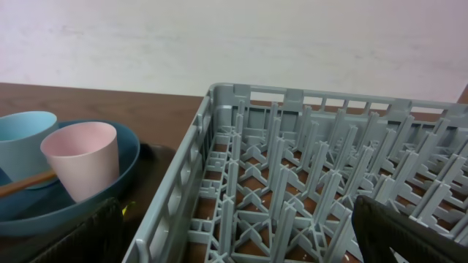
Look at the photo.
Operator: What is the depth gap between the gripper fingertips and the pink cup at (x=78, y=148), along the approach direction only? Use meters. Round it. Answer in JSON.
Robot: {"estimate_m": 0.19}
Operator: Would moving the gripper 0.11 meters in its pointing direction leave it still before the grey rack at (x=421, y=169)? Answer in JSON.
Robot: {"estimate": true}
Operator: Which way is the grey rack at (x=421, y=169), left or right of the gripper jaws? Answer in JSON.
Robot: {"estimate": "right"}
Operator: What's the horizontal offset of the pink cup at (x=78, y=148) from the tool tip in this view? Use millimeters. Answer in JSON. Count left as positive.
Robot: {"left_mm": 193}
